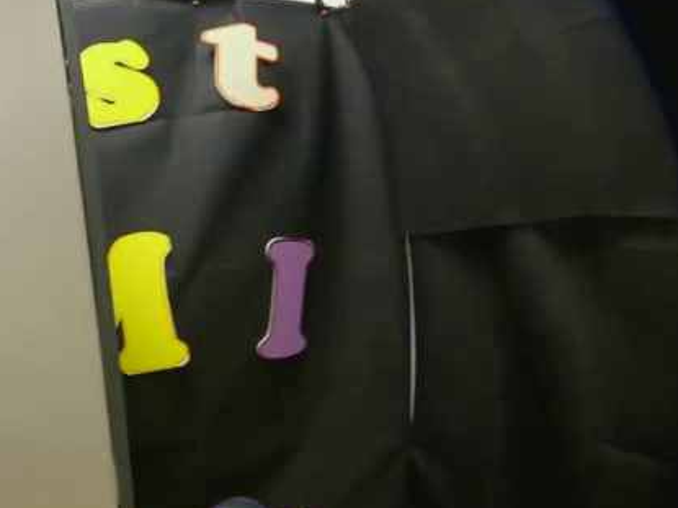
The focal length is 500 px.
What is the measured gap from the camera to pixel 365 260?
126.0cm

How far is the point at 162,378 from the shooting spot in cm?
97.9

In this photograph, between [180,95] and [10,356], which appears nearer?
[10,356]

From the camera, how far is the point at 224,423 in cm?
105.3

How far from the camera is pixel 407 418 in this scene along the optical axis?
1.304m

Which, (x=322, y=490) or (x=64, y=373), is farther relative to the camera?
(x=322, y=490)

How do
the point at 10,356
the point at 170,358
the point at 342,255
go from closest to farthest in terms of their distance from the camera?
1. the point at 10,356
2. the point at 170,358
3. the point at 342,255

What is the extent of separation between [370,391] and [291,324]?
1.003 feet

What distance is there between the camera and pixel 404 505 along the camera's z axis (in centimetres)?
128.7

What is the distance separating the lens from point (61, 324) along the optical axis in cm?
39.5

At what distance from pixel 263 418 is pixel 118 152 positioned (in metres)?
0.763

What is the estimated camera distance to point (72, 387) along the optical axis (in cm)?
39.3

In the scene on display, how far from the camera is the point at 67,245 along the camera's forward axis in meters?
0.412

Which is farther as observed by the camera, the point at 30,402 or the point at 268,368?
the point at 268,368

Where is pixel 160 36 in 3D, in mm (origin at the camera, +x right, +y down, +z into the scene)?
(-336, -631, 1062)

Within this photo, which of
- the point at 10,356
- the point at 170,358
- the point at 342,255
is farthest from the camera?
the point at 342,255

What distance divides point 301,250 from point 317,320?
19.0cm

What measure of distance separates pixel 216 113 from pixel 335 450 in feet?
3.189

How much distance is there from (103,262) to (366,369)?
91.7 centimetres

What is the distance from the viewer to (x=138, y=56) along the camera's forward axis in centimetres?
102.3

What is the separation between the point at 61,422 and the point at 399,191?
109.0 cm

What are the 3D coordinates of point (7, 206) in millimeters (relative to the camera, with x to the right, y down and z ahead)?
(-290, -62, 375)

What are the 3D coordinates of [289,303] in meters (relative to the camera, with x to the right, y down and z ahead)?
(-0.121, 0.131, 1.152)
